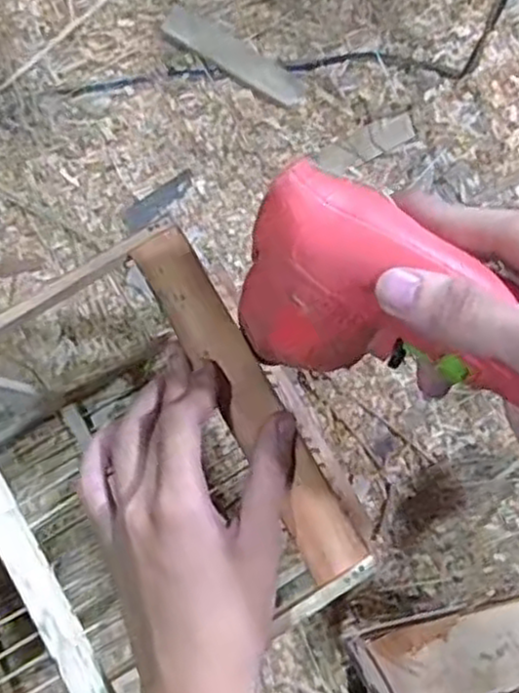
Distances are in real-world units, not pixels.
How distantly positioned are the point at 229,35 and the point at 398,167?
0.623 feet

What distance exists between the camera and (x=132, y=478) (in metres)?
0.361

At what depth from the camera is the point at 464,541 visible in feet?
1.902

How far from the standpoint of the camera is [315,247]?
11.15 inches

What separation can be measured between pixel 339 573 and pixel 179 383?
122 millimetres

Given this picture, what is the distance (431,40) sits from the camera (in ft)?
2.056

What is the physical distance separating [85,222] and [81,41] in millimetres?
163

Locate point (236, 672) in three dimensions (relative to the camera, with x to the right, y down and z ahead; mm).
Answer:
(-9, 137, 323)

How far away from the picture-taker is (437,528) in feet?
1.919

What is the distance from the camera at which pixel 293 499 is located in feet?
1.233

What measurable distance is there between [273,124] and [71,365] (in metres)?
0.264

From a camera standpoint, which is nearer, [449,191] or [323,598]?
[323,598]

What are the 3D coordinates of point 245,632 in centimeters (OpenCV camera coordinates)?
(-0.6, 12.3, 33.1)

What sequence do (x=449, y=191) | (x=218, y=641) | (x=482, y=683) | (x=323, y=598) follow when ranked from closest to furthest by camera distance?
(x=218, y=641)
(x=323, y=598)
(x=482, y=683)
(x=449, y=191)

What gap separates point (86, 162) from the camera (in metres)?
0.649

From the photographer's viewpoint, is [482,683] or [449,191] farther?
[449,191]

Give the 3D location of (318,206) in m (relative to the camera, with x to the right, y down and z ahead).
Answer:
(0.022, -0.053, 0.282)

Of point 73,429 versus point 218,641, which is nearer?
point 218,641

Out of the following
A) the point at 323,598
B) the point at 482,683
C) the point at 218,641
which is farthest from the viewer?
the point at 482,683

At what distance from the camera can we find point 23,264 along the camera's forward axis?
646 millimetres

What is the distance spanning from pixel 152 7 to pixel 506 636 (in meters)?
0.590

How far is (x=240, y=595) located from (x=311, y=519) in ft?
0.183

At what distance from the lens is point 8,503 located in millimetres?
393
